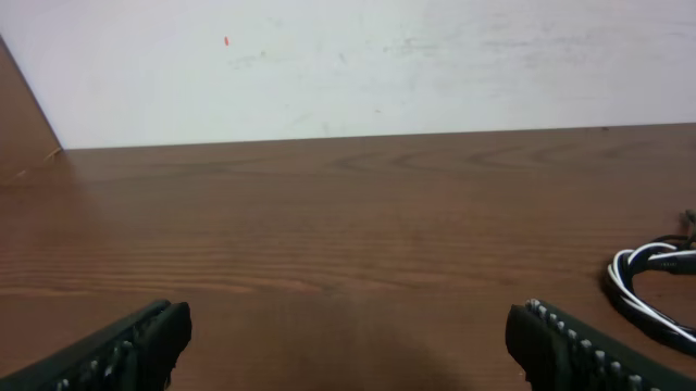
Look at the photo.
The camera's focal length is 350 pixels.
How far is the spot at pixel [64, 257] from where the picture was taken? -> About 386 mm.
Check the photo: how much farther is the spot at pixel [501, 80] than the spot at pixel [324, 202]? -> Approximately 112 mm.
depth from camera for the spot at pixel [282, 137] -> Roughly 626 mm from the viewpoint.
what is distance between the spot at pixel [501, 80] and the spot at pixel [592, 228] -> roughly 287 mm
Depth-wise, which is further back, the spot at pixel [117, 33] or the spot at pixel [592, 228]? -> It's the spot at pixel [117, 33].
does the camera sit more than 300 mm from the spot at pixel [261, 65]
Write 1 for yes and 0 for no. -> 1
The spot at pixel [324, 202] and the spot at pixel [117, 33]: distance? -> That's roughly 442 mm.
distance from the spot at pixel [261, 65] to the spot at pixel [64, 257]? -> It's about 375 mm.
